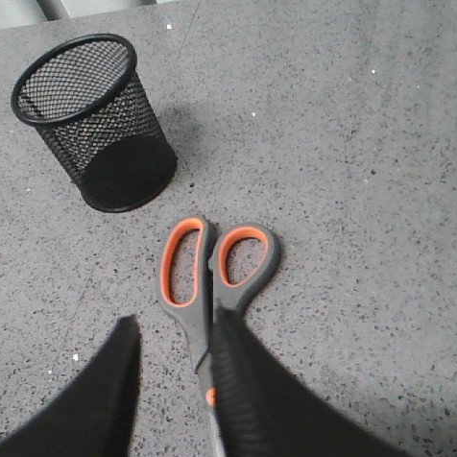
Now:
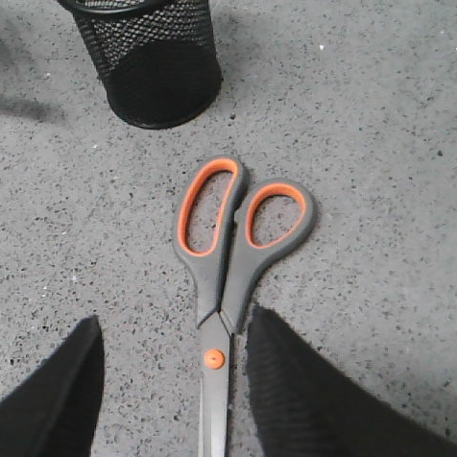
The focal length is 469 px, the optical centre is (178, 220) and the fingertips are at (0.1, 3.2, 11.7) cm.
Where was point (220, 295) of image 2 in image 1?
[209, 336]
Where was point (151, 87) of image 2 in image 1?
[115, 176]
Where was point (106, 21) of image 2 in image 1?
[64, 127]
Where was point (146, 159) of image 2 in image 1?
[124, 237]
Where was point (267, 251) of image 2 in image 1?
[242, 287]
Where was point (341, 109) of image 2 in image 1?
[281, 158]
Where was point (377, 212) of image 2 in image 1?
[332, 233]
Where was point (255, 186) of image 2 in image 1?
[222, 236]
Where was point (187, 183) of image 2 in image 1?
[163, 248]
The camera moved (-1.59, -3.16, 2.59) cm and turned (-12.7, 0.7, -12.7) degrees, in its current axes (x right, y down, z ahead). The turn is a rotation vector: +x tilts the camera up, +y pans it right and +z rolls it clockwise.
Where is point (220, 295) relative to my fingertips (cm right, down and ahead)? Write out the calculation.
In image 1: (209, 336)
Lens distortion: small
Without the rotation = (209, 336) rotated by (12.7, -0.7, 12.7) degrees = (188, 234)
Shift in y = 234 − 295 = -61 px
Pixels from centre = 234 − 220 = 14 px
Depth = (focal length × move down − pixels from centre × move ahead) ÷ shift = (469 × (-3.16) − 14 × 2.59) ÷ (-61) = (-1482.04 − 36.26) ÷ (-61) = -1518.3 ÷ (-61) = 24.9 cm
Right of the camera = (x − centre x) × depth ÷ focal length = (220 − 178) × 24.9 ÷ 469 = 2.2 cm
Down from the camera = (y − centre y) × depth ÷ focal length = (295 − 220) × 24.9 ÷ 469 = 4.0 cm
Offset = (right, down, depth) − fingertips = (2.2, 4.0, 24.9) − (0.1, 3.2, 11.7) = (2.1, 0.8, 13.2) cm
Is that point where the fingertips would close? no
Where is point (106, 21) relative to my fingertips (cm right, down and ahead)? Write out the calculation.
In image 1: (64, 127)
Lens distortion: small
Without the rotation = (64, 127) rotated by (12.7, -0.7, 12.7) degrees = (86, -14)
Shift in y = -14 − 21 = -35 px
Pixels from centre = -14 − 220 = -234 px
Depth = (focal length × move down − pixels from centre × move ahead) ÷ shift = (469 × (-3.16) − (-234) × 2.59) ÷ (-35) = (-1482.04 − (-606.06)) ÷ (-35) = -875.98 ÷ (-35) = 25.0 cm
Right of the camera = (x − centre x) × depth ÷ focal length = (106 − 178) × 25.0 ÷ 469 = -3.8 cm
Down from the camera = (y − centre y) × depth ÷ focal length = (21 − 220) × 25.0 ÷ 469 = -10.6 cm
Offset = (right, down, depth) − fingertips = (-3.8, -10.6, 25.0) − (0.1, 3.2, 11.7) = (-3.9, -13.8, 13.3) cm
Is that point where the fingertips would close? no
